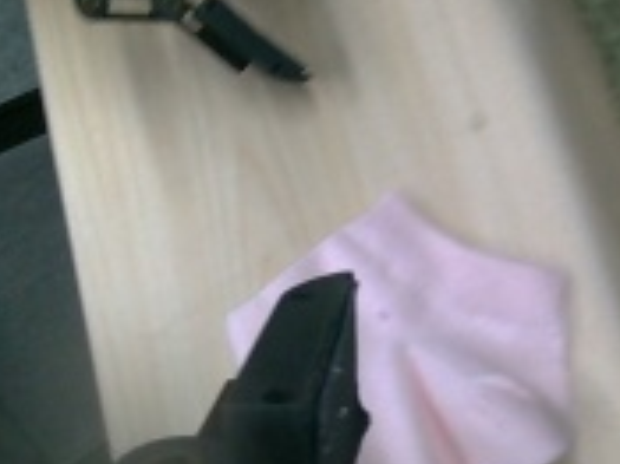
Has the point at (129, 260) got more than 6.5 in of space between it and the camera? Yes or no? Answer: yes
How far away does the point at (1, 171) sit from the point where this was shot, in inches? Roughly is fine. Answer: 17
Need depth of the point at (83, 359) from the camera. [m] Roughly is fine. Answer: 0.40
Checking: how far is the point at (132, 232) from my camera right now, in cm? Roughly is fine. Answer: 28
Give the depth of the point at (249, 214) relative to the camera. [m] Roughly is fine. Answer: 0.27
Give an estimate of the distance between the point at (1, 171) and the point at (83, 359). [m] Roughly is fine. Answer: 0.11
